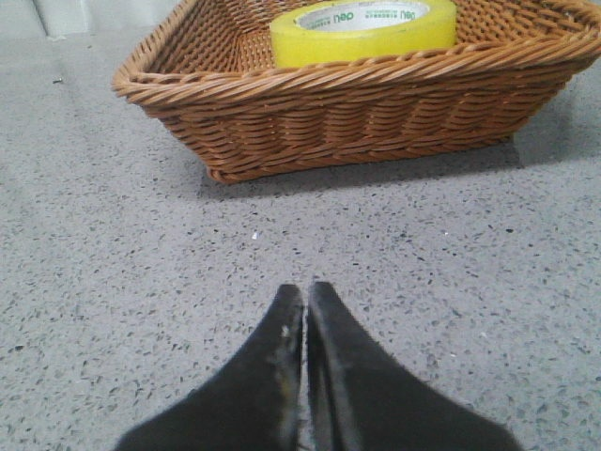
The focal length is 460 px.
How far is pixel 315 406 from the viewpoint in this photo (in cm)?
8.3

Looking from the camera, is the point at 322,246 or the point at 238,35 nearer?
the point at 322,246

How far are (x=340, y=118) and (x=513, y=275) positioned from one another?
0.10 metres

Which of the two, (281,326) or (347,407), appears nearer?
(347,407)

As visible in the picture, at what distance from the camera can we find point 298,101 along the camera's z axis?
0.21 meters

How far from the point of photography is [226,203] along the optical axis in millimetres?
247

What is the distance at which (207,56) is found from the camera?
35.2 centimetres

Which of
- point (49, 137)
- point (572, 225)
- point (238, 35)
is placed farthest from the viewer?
point (238, 35)

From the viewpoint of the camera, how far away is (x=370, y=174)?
0.25 m

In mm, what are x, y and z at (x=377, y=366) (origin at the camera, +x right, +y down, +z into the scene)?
(12, 25, 74)

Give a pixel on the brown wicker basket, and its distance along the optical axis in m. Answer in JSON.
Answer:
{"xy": [357, 99], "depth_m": 0.209}

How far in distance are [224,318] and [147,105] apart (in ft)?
0.32

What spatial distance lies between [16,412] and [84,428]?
0.090 ft

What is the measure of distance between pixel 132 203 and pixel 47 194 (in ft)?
0.20

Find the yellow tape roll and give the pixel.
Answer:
(365, 28)

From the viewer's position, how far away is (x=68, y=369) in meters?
0.17

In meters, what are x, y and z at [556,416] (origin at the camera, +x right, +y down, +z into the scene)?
(0.074, 0.061, 0.136)

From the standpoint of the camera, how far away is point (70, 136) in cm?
34.5

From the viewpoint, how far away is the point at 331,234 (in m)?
0.21
